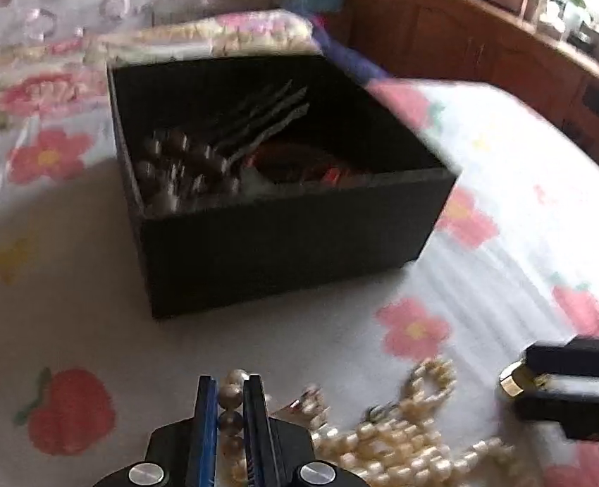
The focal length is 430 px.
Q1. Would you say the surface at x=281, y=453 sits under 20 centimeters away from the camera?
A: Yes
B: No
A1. A

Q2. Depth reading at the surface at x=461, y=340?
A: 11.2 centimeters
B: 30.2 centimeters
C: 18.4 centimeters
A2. C

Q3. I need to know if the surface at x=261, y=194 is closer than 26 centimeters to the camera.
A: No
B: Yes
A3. B

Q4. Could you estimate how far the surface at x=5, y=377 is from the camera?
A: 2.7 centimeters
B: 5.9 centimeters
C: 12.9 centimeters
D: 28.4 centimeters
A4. C

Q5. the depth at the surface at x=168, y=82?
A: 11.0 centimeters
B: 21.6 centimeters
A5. B

